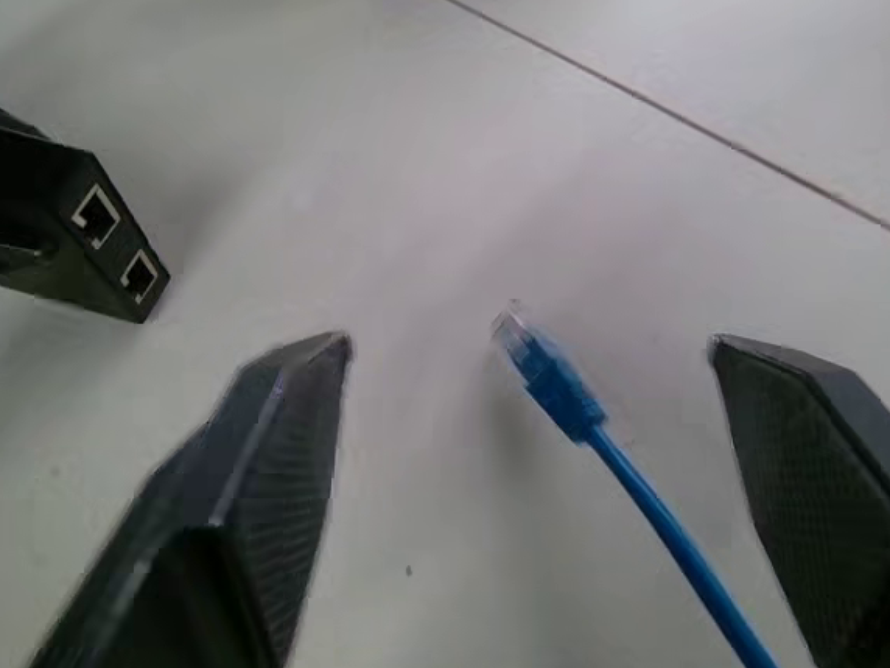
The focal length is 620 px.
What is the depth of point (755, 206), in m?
0.174
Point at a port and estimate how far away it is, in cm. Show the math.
Pixel: (97, 215)
Endpoints: (81, 202), (111, 232)
Size in pixels = sqrt((111 - 81)**2 + (232 - 202)**2) = 42 px
Physical size ~ 1.0 cm
Distance = focal length * physical size / size in pixels = 620 * 1.0 / 42 = 14.8 cm
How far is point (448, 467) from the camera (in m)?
0.141
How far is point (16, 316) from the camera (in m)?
0.181
